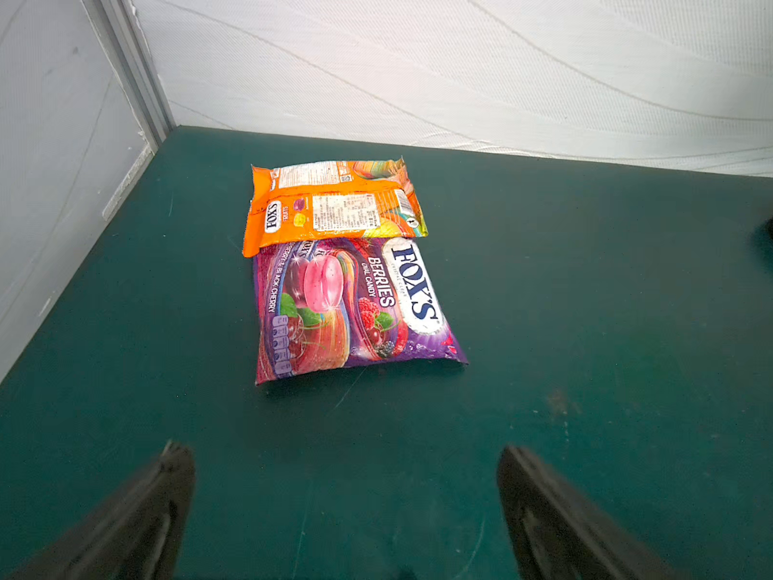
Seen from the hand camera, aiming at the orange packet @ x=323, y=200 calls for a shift up.
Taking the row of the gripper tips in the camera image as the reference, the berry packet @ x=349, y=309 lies above it.
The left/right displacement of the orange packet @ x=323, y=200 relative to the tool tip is 0.8 inches left.
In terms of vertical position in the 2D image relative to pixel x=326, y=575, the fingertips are further up.
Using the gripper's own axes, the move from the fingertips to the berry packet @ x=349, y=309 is 0.1 inches right, 1.5 inches down and 5.7 inches forward.
